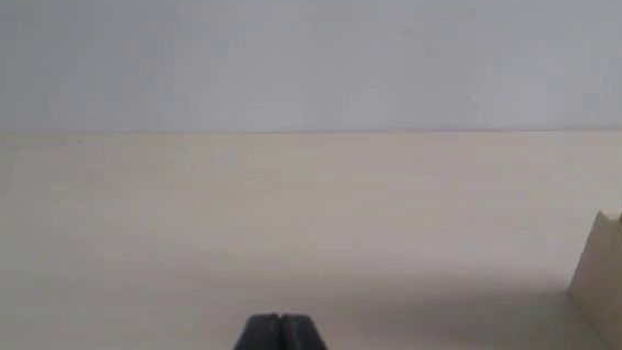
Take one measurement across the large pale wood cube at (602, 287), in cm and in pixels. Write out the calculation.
Physical span ≈ 9.1 cm
Endpoints: (602, 213), (602, 338)
Apparent span = 338 − 213 = 125 px
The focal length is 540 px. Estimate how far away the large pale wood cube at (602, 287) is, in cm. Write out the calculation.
Distance = focal length × physical span / apparent span = 540 × 9.1 / 125 = 39.3 cm
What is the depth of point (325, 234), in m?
0.506
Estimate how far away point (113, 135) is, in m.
0.679
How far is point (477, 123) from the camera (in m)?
0.681
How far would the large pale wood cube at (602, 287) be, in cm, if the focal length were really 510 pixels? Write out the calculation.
Distance = focal length × physical span / apparent span = 510 × 9.1 / 125 = 37.1 cm
